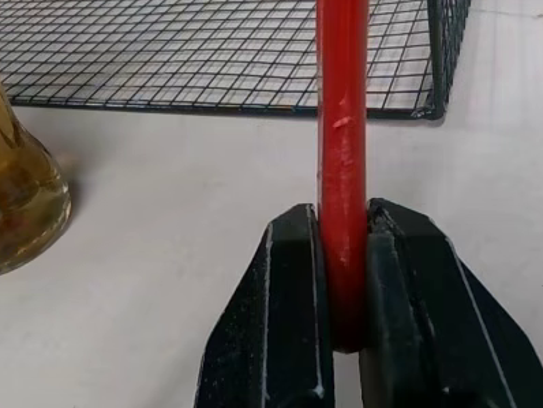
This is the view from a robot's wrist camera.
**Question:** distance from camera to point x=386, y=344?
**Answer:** 6.4 cm

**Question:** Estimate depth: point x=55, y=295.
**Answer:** 19.0 cm

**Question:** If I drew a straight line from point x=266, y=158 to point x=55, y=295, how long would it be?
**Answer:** 9.1 cm

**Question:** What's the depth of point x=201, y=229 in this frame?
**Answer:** 19.6 cm

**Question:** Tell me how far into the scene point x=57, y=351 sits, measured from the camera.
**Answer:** 17.3 cm

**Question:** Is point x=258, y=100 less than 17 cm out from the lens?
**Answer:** No

